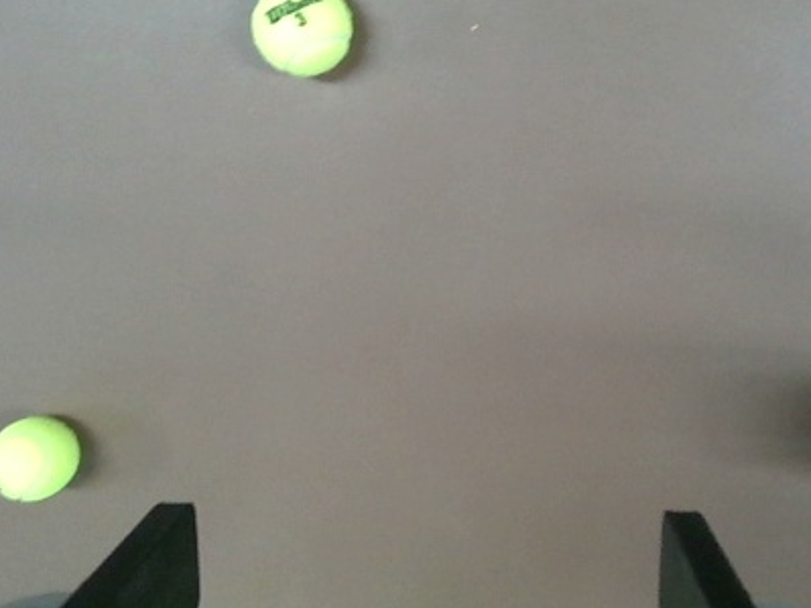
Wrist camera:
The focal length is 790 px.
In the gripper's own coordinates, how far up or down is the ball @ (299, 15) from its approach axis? 19.3 centimeters up
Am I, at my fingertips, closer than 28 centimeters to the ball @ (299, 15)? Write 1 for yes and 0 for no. 0
